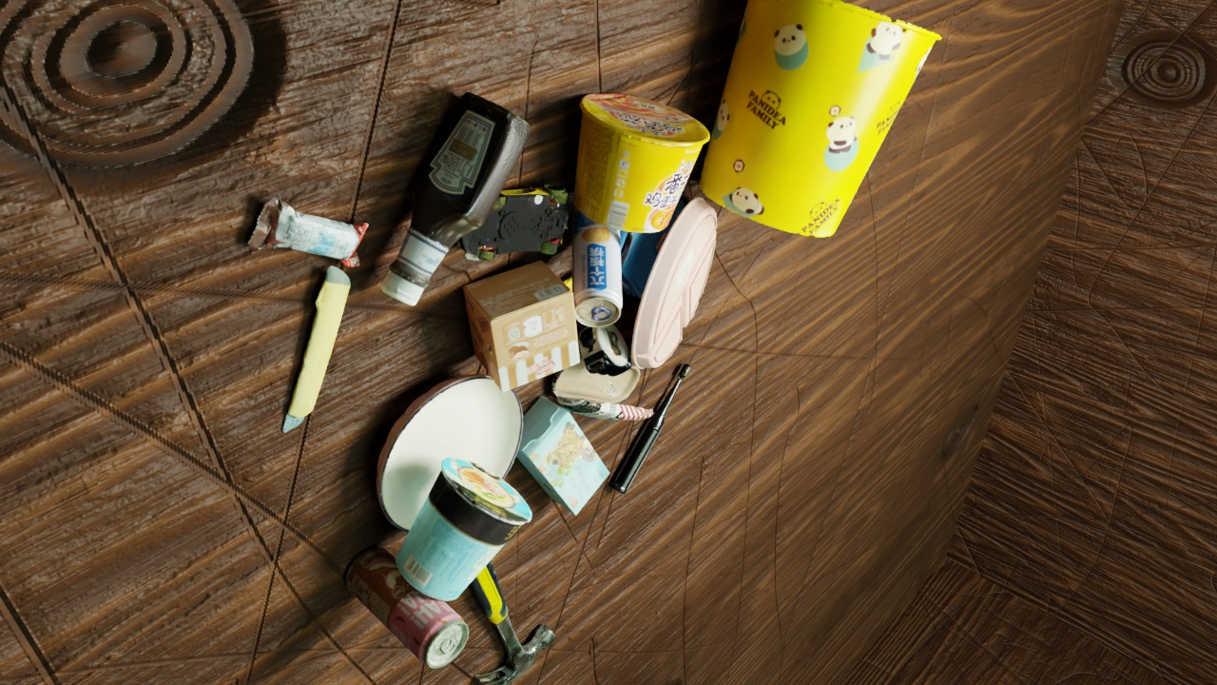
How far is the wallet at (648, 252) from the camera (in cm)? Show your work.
Opposite edges: (682, 199), (634, 297)
Actual size ≈ 13.2 cm
Apparent size = √((682 − 634)² + (297 − 199)²) = 109 px
Focal length ≈ 870 px
Distance from the camera = focal length × actual size / apparent size = 870 × 13.2 / 109 = 105.4 cm
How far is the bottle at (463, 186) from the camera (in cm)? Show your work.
Opposite edges: (498, 104), (399, 301)
Actual size ≈ 19.9 cm
Apparent size = √((498 − 399)² + (301 − 104)²) = 220 px
Distance from the camera = focal length × actual size / apparent size = 870 × 19.9 / 220 = 78.7 cm
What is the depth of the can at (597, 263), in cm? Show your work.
Opposite edges: (592, 220), (594, 327)
Actual size ≈ 11.6 cm
Apparent size = √((594 − 592)² + (327 − 220)²) = 107 px
Distance from the camera = focal length × actual size / apparent size = 870 × 11.6 / 107 = 94.3 cm
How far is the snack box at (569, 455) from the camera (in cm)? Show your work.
Opposite edges: (525, 413), (594, 494)
Actual size ≈ 13.5 cm
Apparent size = √((594 − 525)² + (494 − 413)²) = 106 px
Distance from the camera = focal length × actual size / apparent size = 870 × 13.5 / 106 = 110.8 cm
